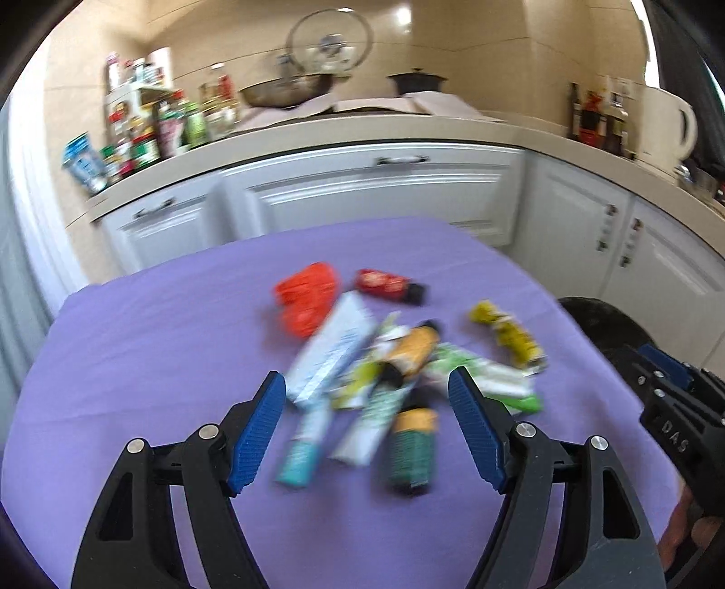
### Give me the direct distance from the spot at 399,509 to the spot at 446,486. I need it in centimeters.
~3.2 cm

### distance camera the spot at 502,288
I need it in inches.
~11.1 in

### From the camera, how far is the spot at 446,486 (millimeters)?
~137 mm

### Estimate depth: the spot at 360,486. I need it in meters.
~0.141 m

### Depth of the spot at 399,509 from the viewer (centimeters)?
~12.8 cm

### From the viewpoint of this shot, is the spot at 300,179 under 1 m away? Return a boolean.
true

